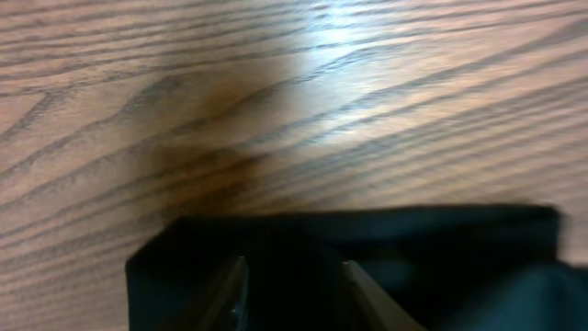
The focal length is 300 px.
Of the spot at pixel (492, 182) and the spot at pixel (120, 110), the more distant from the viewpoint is the spot at pixel (492, 182).
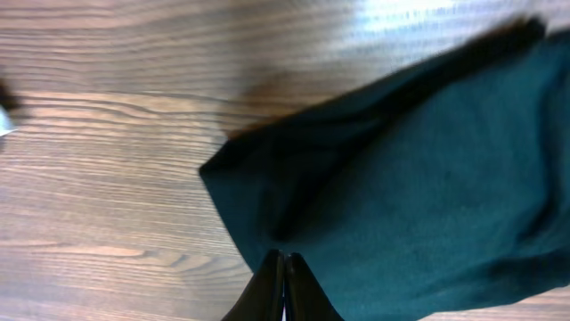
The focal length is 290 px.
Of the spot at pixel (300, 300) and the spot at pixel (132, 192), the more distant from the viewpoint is the spot at pixel (132, 192).
